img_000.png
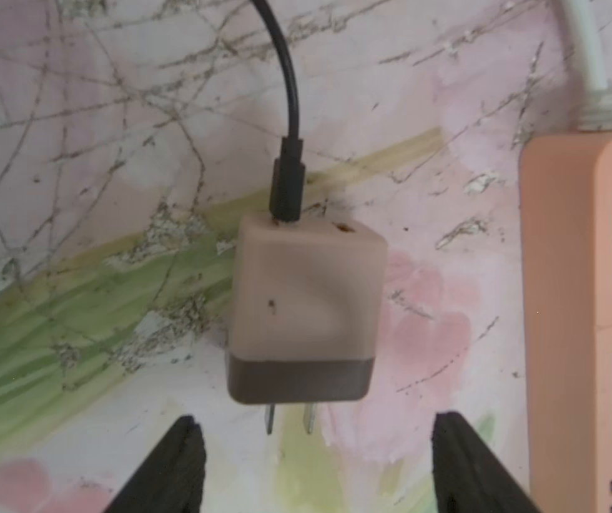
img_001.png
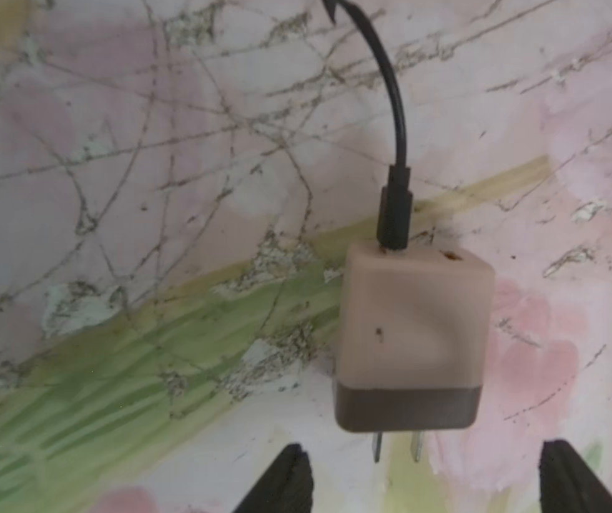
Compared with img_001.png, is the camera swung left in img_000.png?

no

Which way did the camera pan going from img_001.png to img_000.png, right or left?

right

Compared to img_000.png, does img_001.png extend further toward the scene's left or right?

left

